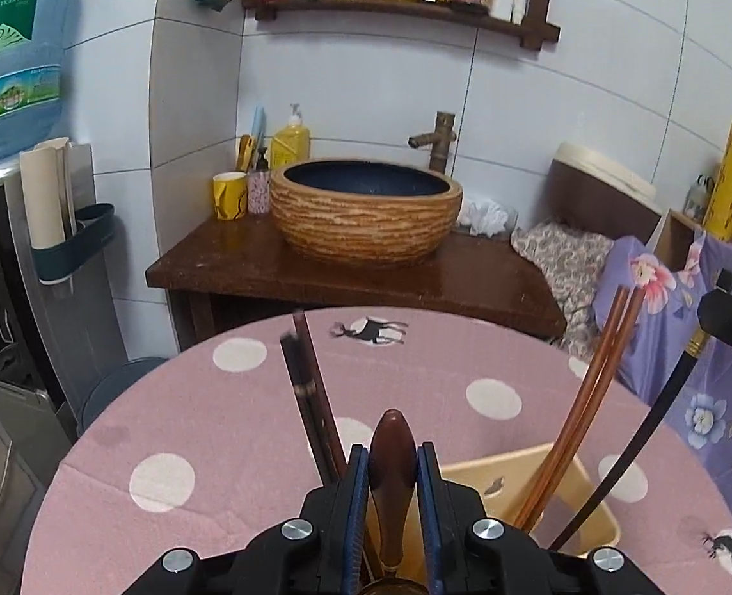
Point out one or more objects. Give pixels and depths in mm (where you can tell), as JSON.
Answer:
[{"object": "cream utensil holder", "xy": [597, 505]}, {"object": "pink dotted tablecloth", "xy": [188, 412], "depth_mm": 384}]

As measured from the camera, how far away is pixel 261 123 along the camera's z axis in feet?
3.067

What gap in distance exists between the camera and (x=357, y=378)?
1.497 feet

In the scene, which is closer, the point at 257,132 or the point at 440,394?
the point at 440,394

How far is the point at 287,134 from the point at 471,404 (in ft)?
2.540

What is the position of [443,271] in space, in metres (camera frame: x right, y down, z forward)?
(0.145, -0.051, 0.734)

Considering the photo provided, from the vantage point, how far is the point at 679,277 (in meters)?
0.754

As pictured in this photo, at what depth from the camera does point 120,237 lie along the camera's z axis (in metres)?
0.707

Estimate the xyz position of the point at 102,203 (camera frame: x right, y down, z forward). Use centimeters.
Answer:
(-52.5, -20.5, 64.0)

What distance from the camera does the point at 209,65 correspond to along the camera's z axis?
733 millimetres

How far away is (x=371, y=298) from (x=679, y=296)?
23.23 inches

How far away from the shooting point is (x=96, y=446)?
1.058 ft

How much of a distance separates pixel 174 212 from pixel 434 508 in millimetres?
825

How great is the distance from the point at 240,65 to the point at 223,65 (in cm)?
9.5

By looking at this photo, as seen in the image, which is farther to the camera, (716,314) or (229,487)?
(229,487)

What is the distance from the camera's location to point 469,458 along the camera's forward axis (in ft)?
1.185

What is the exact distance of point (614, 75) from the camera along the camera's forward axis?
0.771 meters

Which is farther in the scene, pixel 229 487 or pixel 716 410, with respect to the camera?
pixel 716 410
